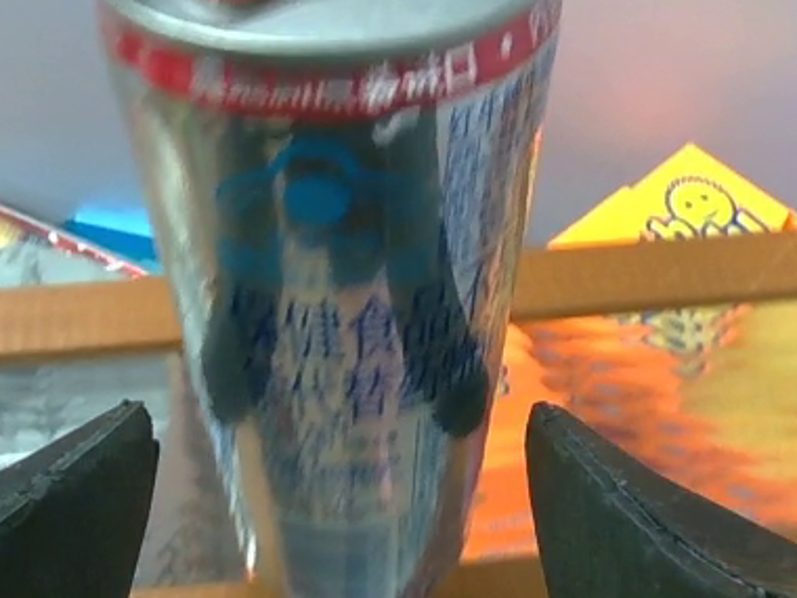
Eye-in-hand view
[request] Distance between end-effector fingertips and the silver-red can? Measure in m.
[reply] Approx. 0.085 m
